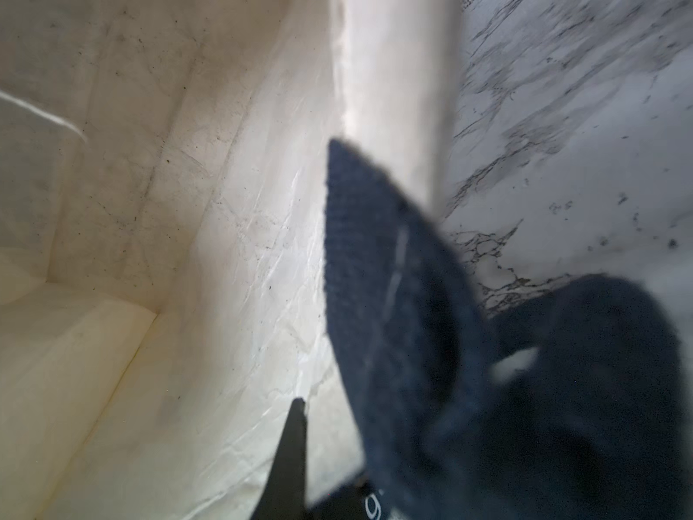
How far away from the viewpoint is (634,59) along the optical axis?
0.167m

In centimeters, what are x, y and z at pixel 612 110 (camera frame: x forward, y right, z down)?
(16.6, 13.5, -7.2)

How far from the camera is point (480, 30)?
0.298 meters

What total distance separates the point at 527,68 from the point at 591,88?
0.199 ft

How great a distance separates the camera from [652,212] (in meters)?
0.137

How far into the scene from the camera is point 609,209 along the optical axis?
0.150 meters

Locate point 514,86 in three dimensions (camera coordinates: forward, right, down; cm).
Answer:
(23.1, 12.3, -12.0)

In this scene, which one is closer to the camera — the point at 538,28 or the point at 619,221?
the point at 619,221

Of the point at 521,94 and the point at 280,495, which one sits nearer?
the point at 280,495

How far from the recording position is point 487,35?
0.285 m

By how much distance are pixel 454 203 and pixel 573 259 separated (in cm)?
9.7

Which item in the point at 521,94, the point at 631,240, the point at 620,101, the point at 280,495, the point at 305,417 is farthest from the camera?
the point at 521,94

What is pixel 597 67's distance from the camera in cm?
18.2

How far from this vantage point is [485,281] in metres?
0.186

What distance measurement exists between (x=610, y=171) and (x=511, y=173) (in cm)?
5.4

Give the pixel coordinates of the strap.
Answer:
(390, 292)

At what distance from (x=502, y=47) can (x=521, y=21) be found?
0.065 feet

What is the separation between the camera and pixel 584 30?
0.200 meters
